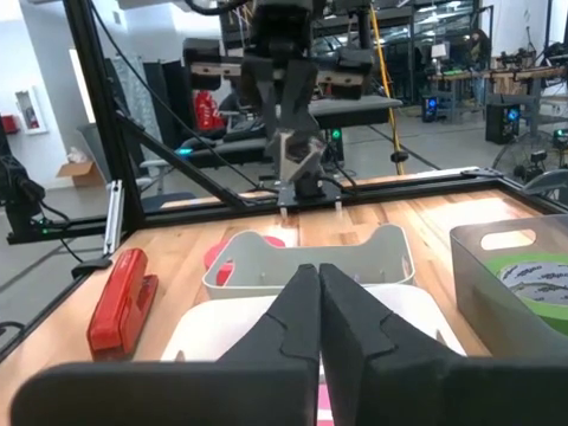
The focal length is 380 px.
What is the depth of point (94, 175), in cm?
462.7
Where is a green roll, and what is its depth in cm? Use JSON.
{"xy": [565, 284], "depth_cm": 31.5}
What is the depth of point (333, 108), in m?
1.21
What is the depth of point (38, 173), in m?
4.71
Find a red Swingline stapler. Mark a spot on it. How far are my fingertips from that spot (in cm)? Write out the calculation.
Where the fingertips would meet: pixel (320, 280), depth ~ 10.9 cm
Red Swingline stapler: pixel (123, 307), depth ~ 41.1 cm
Forward = object depth - fingertip depth = 41.1 - 10.9 = 30.2 cm
Right of the fingertips ~ -18.2 cm
Down from the fingertips ~ 8.0 cm
Straight-line distance = sqrt(forward**2 + right**2 + down**2) = sqrt(30.2**2 + (-18.2)**2 + 8.0**2) = 36.2 cm
